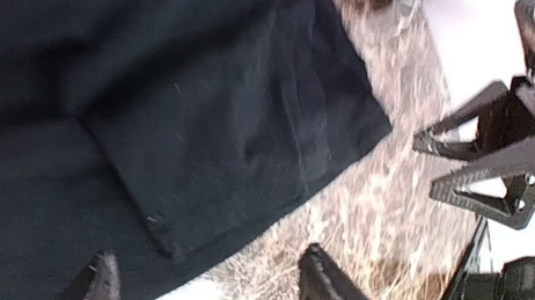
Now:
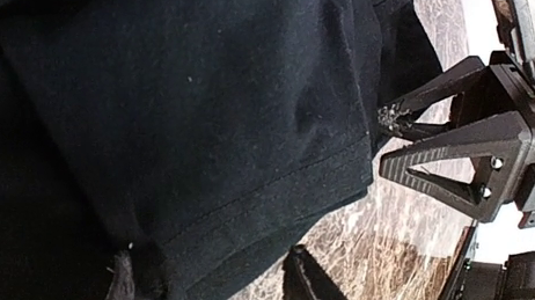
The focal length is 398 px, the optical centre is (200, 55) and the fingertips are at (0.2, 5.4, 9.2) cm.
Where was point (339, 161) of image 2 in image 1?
[278, 178]
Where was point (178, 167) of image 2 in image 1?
[177, 184]
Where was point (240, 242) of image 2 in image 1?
[218, 229]
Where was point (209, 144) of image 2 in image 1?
[192, 171]
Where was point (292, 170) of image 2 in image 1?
[246, 185]
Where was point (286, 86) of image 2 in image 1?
[235, 135]
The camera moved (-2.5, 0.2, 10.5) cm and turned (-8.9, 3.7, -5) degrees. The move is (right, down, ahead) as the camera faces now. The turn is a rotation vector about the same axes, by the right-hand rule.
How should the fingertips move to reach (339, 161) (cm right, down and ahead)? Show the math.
In image 1: (278, 178)
Lens distortion: noticeable, but triangulation still works here
With the camera's turn undone = (278, 178) rotated by (8.9, -3.7, 5) degrees = (241, 117)
Parallax in x = 241 - 339 = -98 px
Pixels from centre = 241 - 200 = 41 px
Depth = (focal length * move right - pixels from centre * move ahead) / parallax = (398 * (-2.5) - 41 * 10.5) / (-98) = (-995 - 430.5) / (-98) = -1425.5 / (-98) = 14.5 cm
Right of the camera ≈ 5.4 cm
Down from the camera ≈ 4.1 cm
Offset = (right, down, depth) - fingertips = (5.4, 4.1, 14.5) - (0.2, 5.4, 9.2) = (5.2, -1.3, 5.3) cm
Is that point where the fingertips would close? no
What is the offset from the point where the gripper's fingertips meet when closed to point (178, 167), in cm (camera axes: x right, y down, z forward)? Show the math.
In image 1: (177, 184)
Lens distortion: small
With the camera's turn undone = (177, 184) rotated by (8.9, -3.7, 5) degrees = (144, 116)
Parallax in y = 116 - 167 = -51 px
Pixels from centre = 116 - 55 = 61 px
Depth = (focal length * move down - pixels from centre * move ahead) / parallax = (398 * 0.2 - 61 * 10.5) / (-51) = (79.6 - 640.5) / (-51) = -560.9 / (-51) = 11.0 cm
Right of the camera = (x - centre x) * depth / focal length = (178 - 200) * 11.0 / 398 = -0.6 cm
Down from the camera = (y - centre y) * depth / focal length = (167 - 55) * 11.0 / 398 = 3.1 cm
Offset = (right, down, depth) - fingertips = (-0.6, 3.1, 11.0) - (0.2, 5.4, 9.2) = (-0.8, -2.3, 1.8) cm
Is that point where the fingertips would close? no
